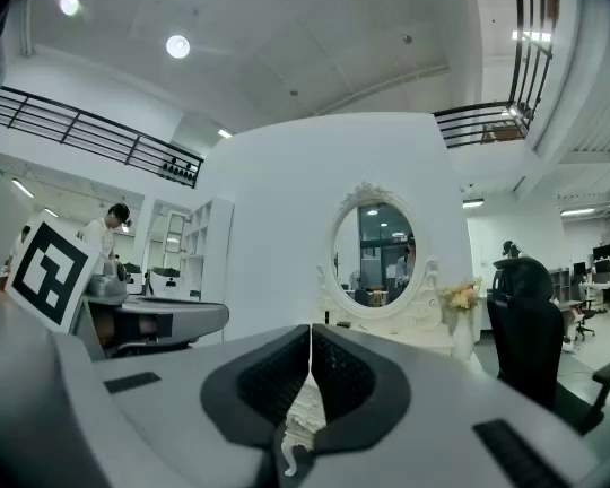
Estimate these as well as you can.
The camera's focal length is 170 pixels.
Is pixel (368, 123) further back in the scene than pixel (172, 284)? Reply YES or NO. NO
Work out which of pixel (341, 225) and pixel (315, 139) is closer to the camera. pixel (341, 225)
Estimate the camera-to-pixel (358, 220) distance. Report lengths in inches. ~36.6 inches
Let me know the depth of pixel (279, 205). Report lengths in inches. ~53.8 inches
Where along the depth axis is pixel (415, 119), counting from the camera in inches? ~31.0 inches
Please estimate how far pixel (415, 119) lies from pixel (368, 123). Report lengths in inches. ~12.2 inches
